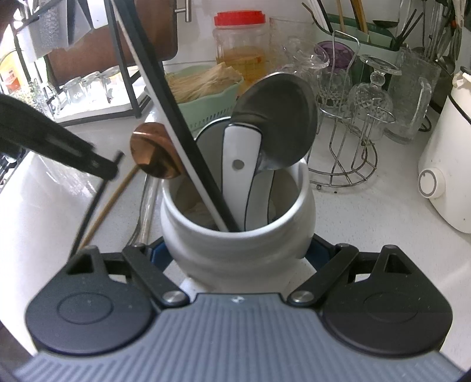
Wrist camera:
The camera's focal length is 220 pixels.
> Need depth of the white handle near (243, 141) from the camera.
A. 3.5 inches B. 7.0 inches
A
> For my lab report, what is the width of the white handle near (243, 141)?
0.5 inches
